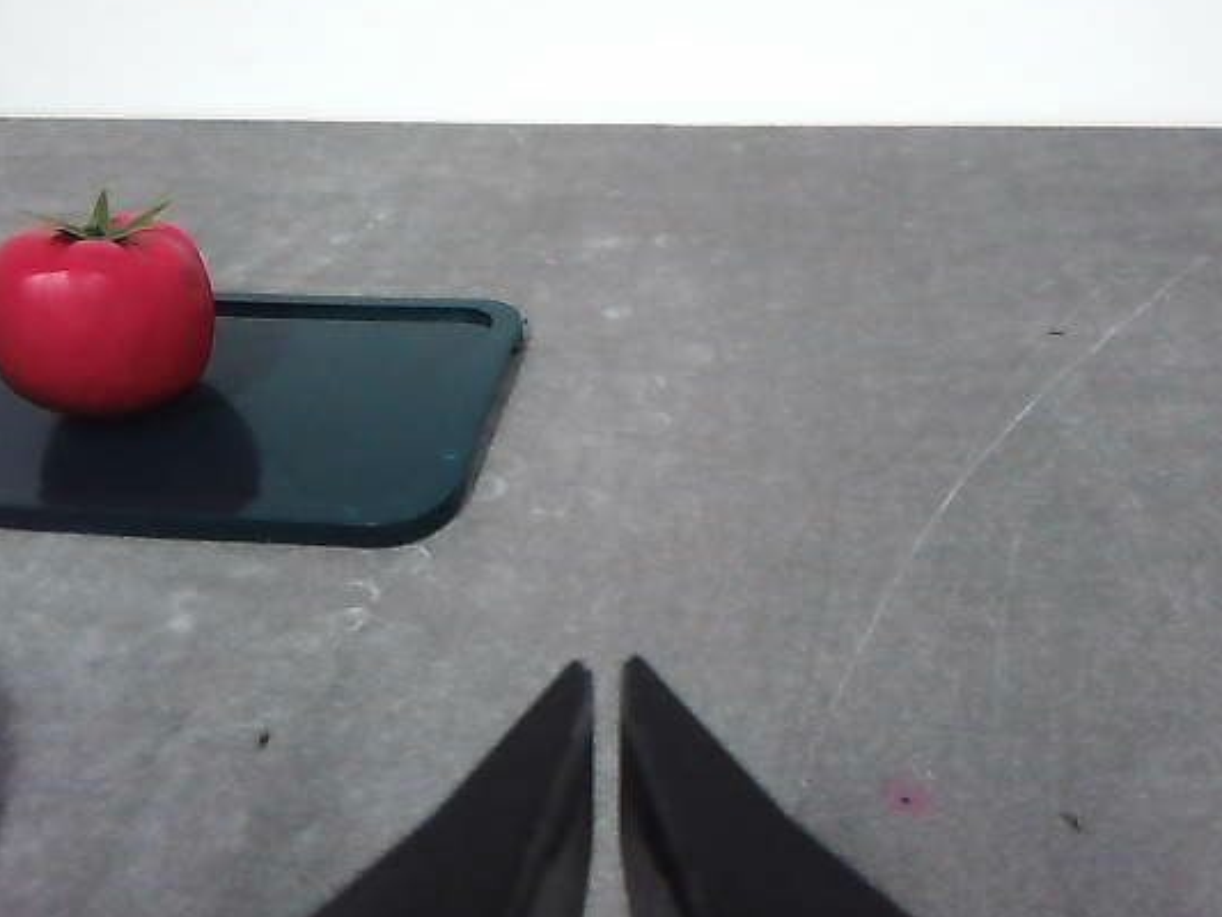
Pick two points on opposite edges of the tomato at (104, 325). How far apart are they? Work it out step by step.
Physical size ≈ 6.8 cm
Endpoints: (57, 223), (143, 406)
Size in the image = √((143 - 57)² + (406 - 223)²) = 202 px
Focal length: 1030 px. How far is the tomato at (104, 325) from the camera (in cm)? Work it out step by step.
Distance = focal length × physical size / size in the image = 1030 × 6.8 / 202 = 34.7 cm
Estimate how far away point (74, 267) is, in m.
0.345
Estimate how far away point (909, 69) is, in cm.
64.3
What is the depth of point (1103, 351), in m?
0.417
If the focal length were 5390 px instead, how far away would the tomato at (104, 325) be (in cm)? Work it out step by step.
Distance = focal length × physical size / size in the image = 5390 × 6.8 / 202 = 181.4 cm
